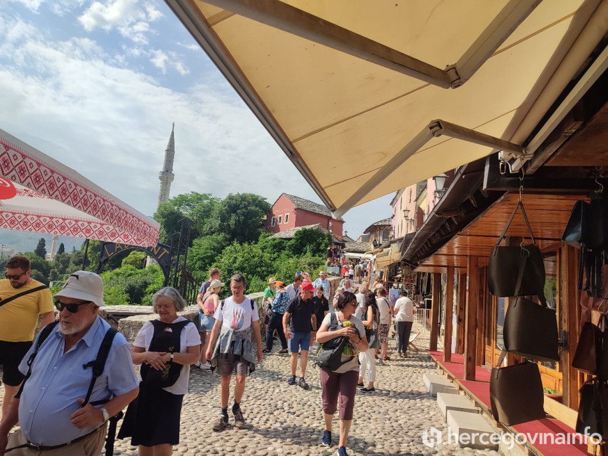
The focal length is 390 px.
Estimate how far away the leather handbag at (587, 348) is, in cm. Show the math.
Edges: (596, 325), (584, 372)
True span ~ 29.1 cm
Span in pixels = sqrt((596 - 584)**2 + (372 - 325)**2) = 49 px
Depth = focal length * true span / span in pixels = 390 * 29.1 / 49 = 231.6 cm
